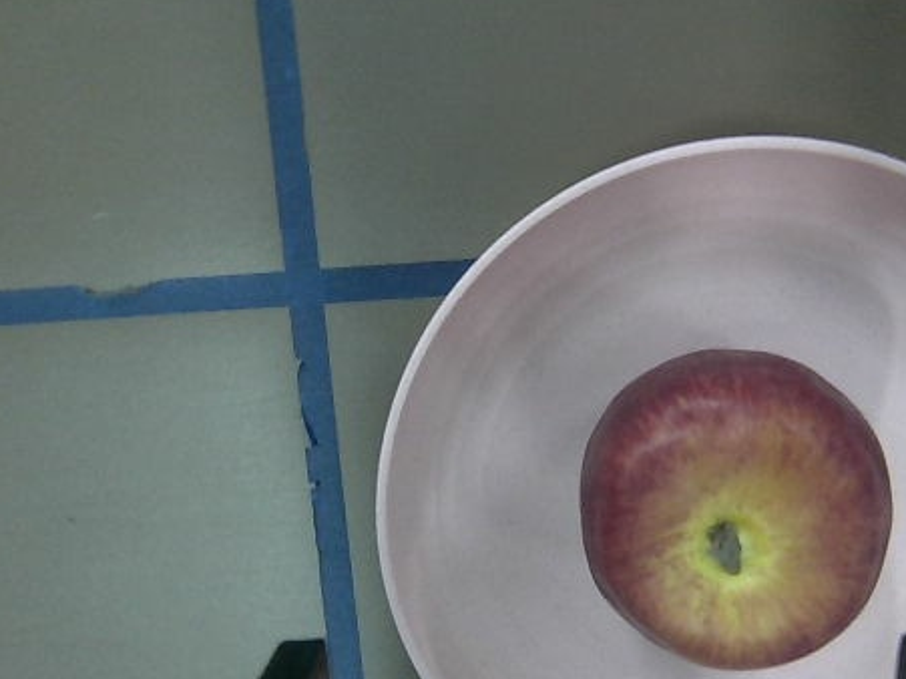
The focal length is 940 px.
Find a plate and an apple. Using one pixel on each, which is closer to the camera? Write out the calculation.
Plate: pixel (828, 256), depth ≈ 25.2 cm
Apple: pixel (738, 489), depth ≈ 20.3 cm
Comparison: 20.3 < 25.2
Closer: apple
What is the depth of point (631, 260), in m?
0.253
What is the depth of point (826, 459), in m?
0.203
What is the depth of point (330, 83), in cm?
25.3
